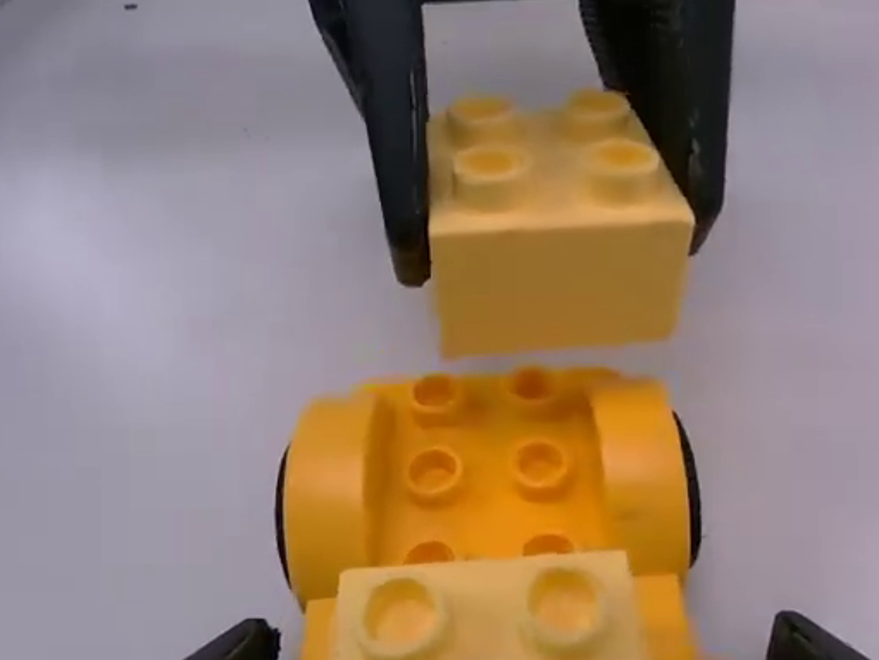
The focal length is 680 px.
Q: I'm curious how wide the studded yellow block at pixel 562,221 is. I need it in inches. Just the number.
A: 1.3
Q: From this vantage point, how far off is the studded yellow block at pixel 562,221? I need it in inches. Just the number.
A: 3.2
